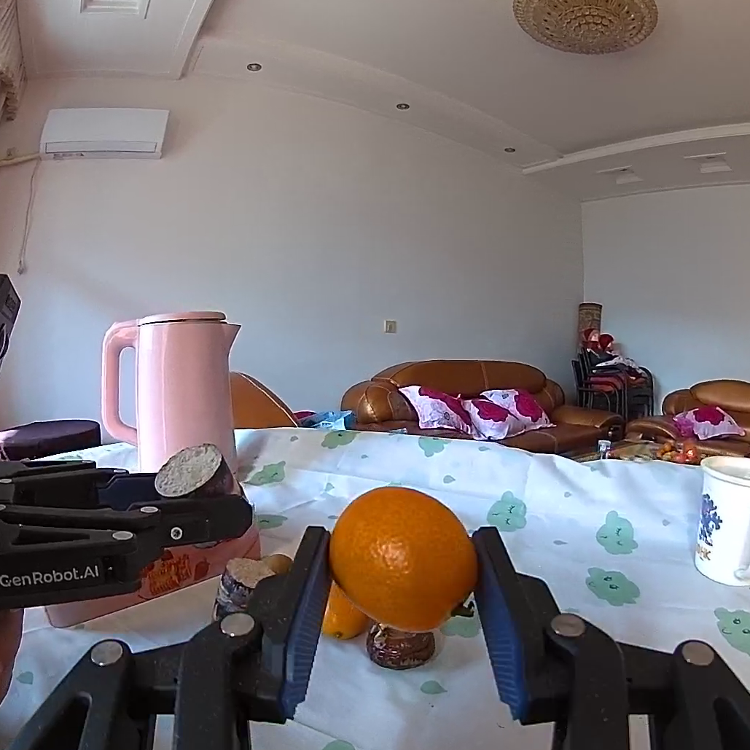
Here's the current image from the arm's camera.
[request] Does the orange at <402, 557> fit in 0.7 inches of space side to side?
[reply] no
